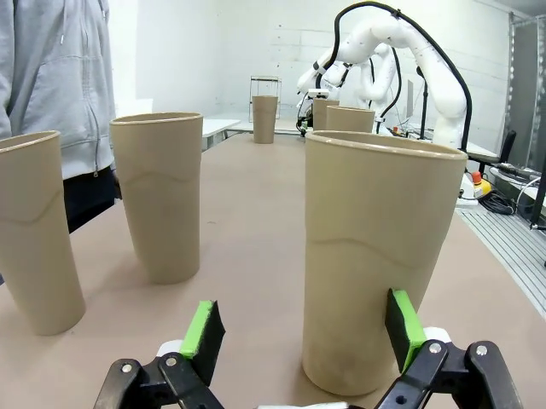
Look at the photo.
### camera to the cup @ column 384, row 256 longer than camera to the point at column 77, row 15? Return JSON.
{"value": false}

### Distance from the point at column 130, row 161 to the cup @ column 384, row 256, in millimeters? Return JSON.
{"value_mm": 208}

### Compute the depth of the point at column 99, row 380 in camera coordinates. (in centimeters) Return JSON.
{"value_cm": 17.3}

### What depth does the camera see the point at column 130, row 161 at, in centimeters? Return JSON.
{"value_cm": 23.6}

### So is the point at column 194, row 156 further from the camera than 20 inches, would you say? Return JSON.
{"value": false}

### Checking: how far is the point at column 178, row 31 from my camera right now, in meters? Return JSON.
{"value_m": 2.241}

